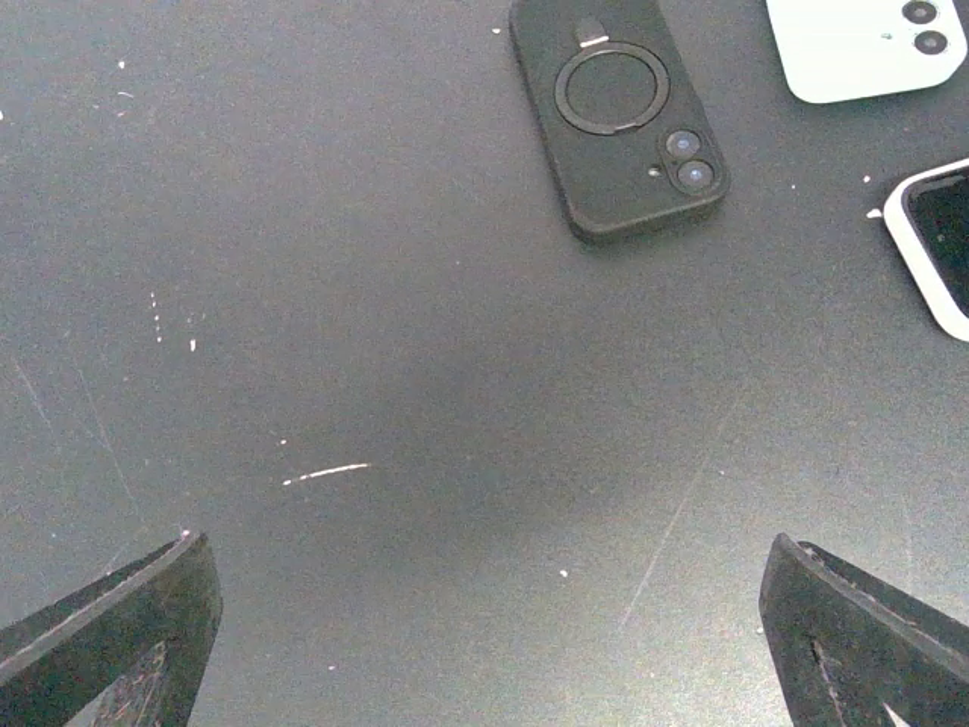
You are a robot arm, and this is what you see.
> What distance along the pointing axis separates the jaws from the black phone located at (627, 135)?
roughly 23.1 cm
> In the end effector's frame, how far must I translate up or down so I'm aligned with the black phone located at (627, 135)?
4.9 cm up
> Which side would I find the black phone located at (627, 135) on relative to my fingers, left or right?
right
